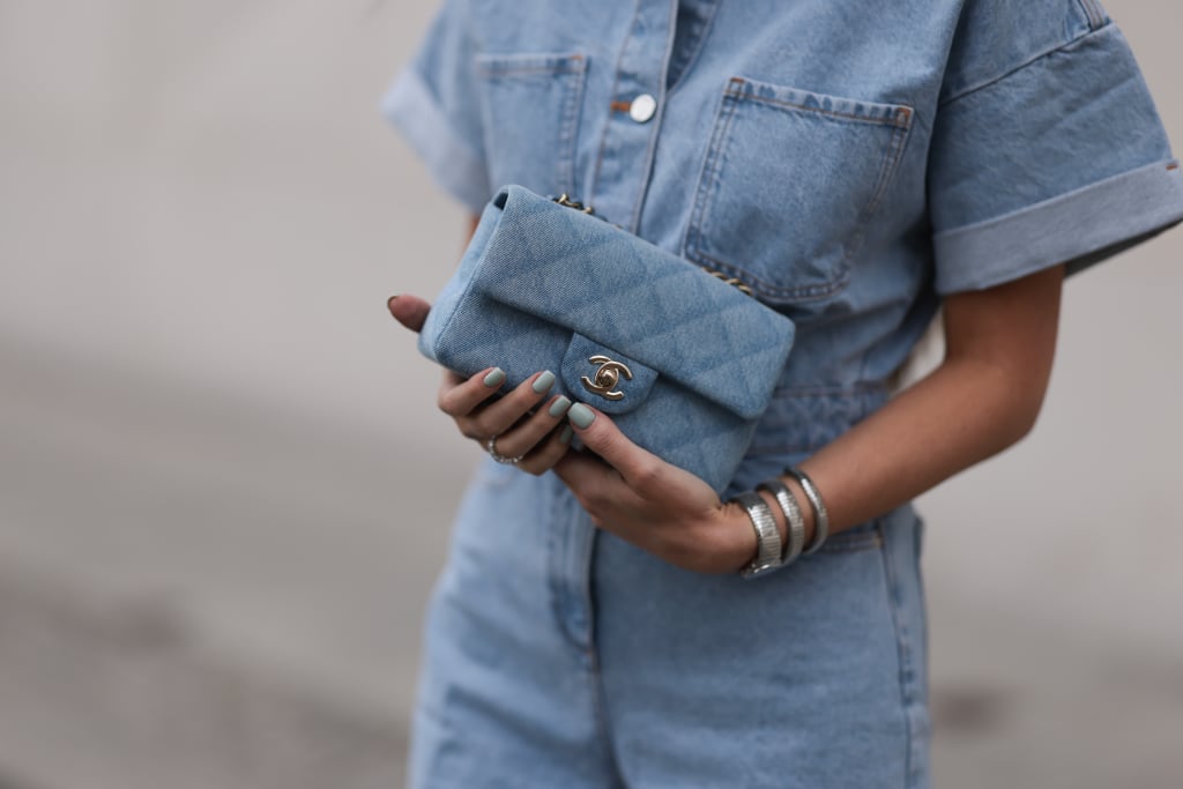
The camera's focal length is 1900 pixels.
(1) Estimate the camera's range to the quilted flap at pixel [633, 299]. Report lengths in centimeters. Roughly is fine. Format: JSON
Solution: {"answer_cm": 113}
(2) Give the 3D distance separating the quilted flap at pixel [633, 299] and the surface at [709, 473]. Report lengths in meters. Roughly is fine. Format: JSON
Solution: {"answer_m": 0.12}
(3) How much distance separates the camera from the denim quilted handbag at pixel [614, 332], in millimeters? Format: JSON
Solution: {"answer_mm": 1131}
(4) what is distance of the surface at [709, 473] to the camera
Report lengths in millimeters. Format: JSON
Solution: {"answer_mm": 1178}
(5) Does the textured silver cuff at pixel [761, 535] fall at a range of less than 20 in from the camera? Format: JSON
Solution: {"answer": false}
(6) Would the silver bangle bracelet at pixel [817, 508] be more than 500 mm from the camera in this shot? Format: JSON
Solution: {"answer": true}
